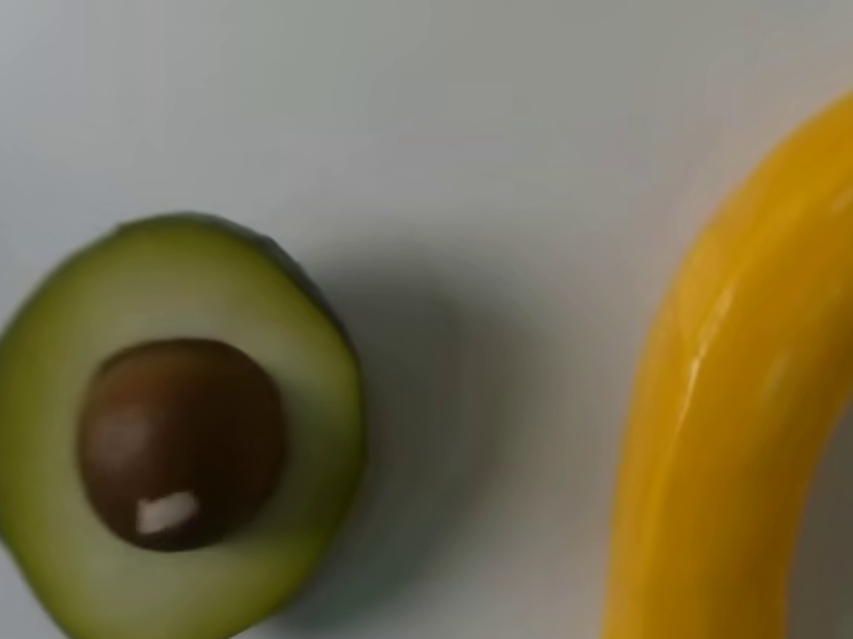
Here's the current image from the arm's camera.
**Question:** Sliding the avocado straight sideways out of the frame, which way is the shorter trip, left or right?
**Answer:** Left.

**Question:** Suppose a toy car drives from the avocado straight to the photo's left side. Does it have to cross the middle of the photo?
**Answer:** No.

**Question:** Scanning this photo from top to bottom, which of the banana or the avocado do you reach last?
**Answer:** The banana.

